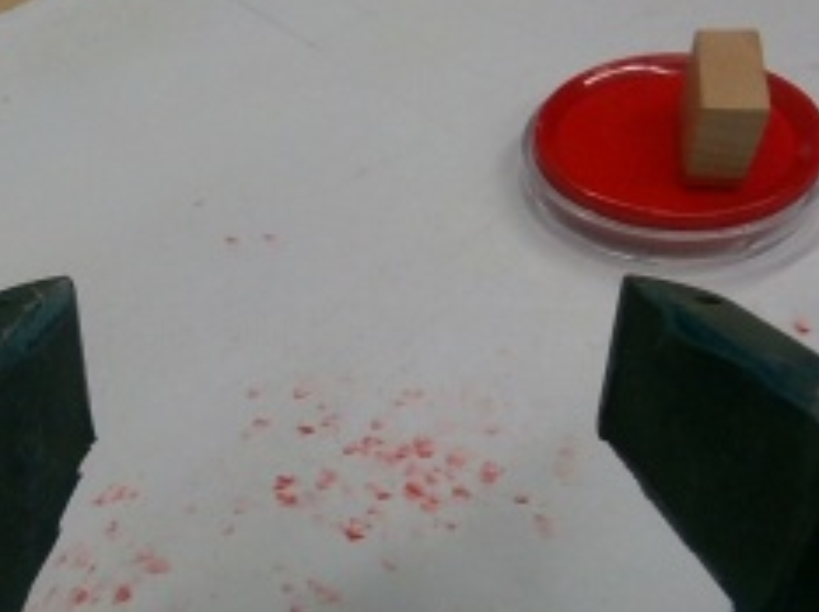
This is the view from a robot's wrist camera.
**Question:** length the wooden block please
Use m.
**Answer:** 0.040 meters

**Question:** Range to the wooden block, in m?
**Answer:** 0.177 meters

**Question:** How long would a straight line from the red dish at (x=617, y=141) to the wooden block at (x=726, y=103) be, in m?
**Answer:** 0.037 meters

